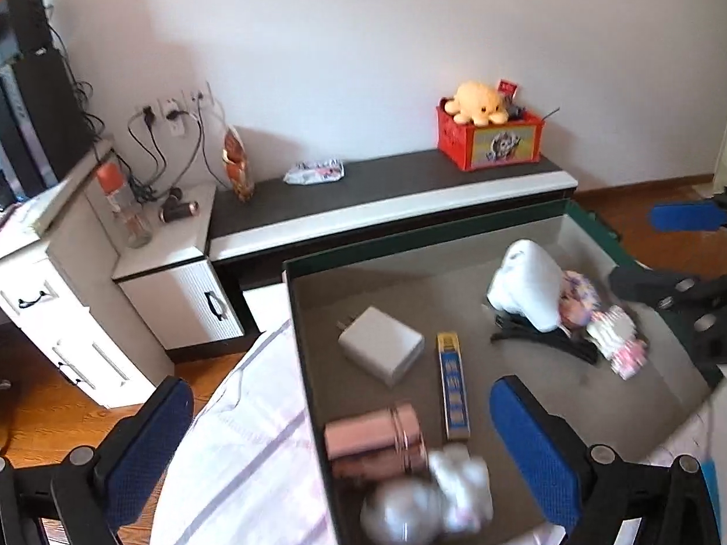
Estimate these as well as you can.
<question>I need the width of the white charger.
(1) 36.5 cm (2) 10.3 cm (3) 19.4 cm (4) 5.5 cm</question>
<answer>(4) 5.5 cm</answer>
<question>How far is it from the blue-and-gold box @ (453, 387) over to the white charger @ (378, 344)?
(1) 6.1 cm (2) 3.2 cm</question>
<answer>(1) 6.1 cm</answer>
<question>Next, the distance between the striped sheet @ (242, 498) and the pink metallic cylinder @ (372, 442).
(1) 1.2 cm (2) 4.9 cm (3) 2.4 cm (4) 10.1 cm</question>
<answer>(4) 10.1 cm</answer>
